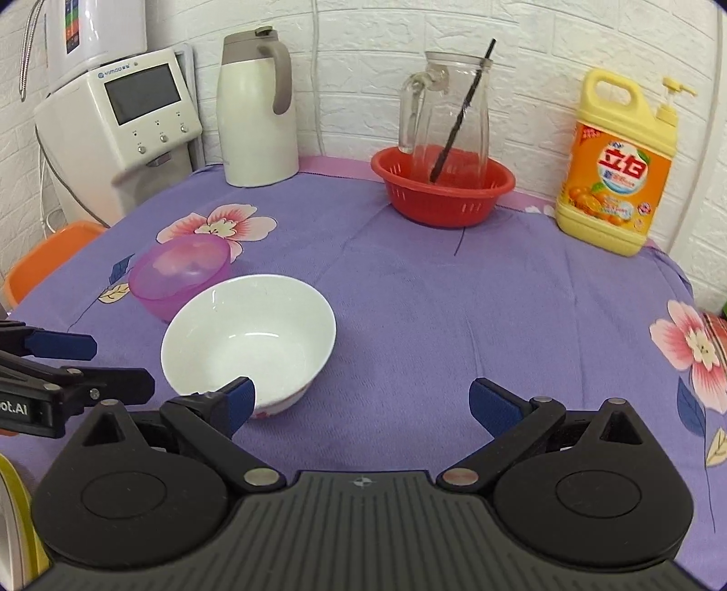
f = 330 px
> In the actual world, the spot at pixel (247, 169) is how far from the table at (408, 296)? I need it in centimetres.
Approx. 34.8 centimetres.
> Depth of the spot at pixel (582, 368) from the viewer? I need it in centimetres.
Approx. 23.3 centimetres.
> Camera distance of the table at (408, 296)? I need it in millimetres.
Approx. 301 millimetres.
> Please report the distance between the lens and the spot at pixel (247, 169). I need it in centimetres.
Approx. 48.3 centimetres.
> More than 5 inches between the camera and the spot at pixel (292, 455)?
Yes.
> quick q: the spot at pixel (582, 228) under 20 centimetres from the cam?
No.
